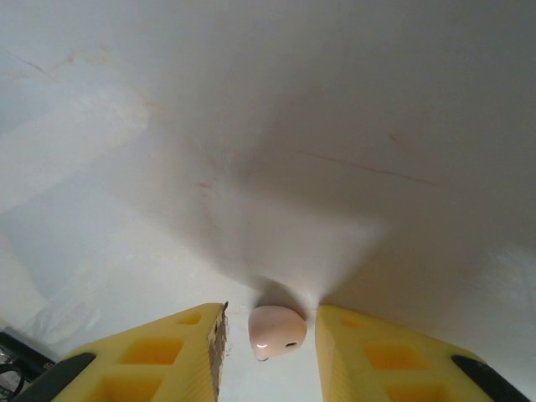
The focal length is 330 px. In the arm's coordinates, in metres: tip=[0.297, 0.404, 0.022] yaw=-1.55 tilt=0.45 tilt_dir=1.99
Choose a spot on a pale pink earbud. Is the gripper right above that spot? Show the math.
Pale pink earbud: pixel (277, 331)
Spot straight below the gripper: (271, 318)
Offset right in the picture ≈ 0.004 m
Offset up in the picture ≈ 0.001 m
Picture right, in the arm's axes = (cos(yaw), sin(yaw)) = (cos(-1.55), sin(-1.55)) = (0.021, -1.000)
Picture up, in the arm's axes = (-sin(yaw), cos(yaw)) = (1.000, 0.021)
Move = offset right × picture right + offset up × picture up = 0.004 × (0.021, -1.000) + 0.001 × (1.000, 0.021) = (0.001, -0.004) m
New position = tip + move = (0.297, 0.404) + (0.001, -0.004) = (0.298, 0.400) m
Distance to move = √(0.001² + (-0.004)²) = 0.004 m
Lined up (within 0.02 m)? 0.004 < 0.02, so yes
